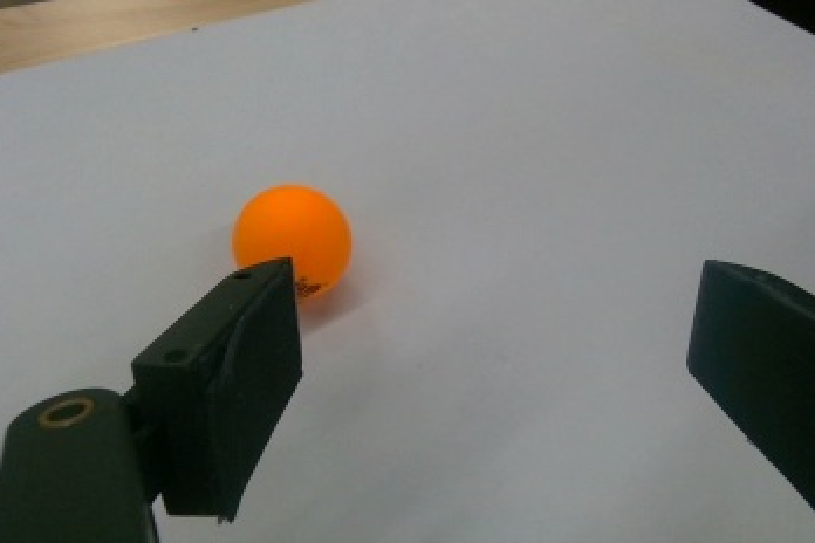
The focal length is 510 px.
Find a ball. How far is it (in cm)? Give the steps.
Location: (291, 239)
Opposite edges: (244, 208), (347, 269)
Span in the image = sqrt((347 - 244)**2 + (269 - 208)**2) = 120 px
Physical span ~ 4.0 cm
Depth = focal length * physical span / span in the image = 510 * 4.0 / 120 = 17.0 cm
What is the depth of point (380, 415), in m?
0.168
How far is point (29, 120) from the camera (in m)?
0.225
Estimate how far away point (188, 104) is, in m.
0.245
